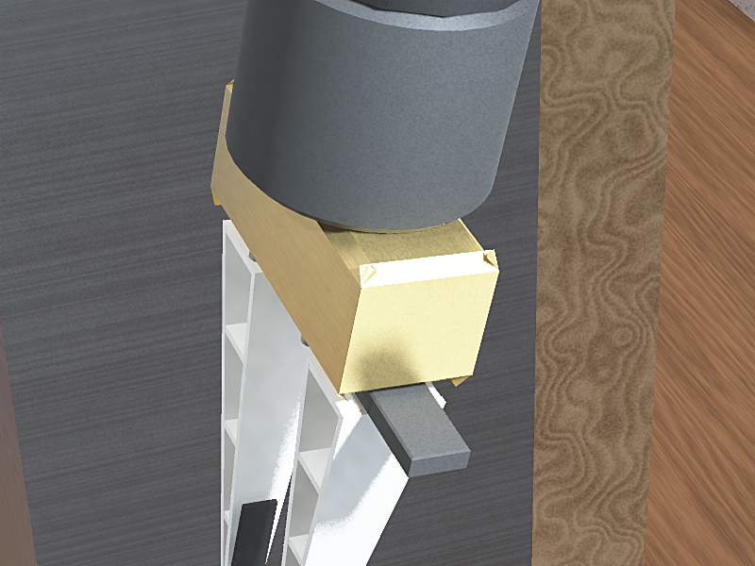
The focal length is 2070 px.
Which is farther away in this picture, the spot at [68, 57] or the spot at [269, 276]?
the spot at [68, 57]
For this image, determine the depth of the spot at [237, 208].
50.8cm
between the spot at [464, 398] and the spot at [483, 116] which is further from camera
the spot at [464, 398]
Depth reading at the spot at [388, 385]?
46.9cm
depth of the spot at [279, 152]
45.1cm
